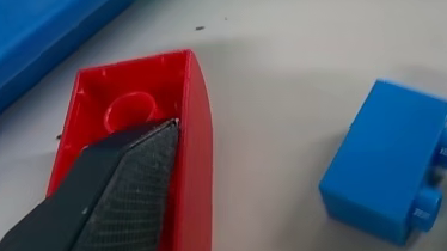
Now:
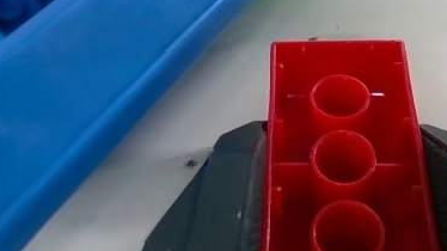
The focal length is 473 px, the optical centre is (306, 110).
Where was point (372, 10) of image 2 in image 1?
out of view
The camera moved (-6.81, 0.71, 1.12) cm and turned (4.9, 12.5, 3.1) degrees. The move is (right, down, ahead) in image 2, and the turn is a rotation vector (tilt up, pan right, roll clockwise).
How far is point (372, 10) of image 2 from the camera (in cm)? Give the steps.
Same point in image 1: out of view, so can't triangulate
Estimated depth ≈ 14.6 cm
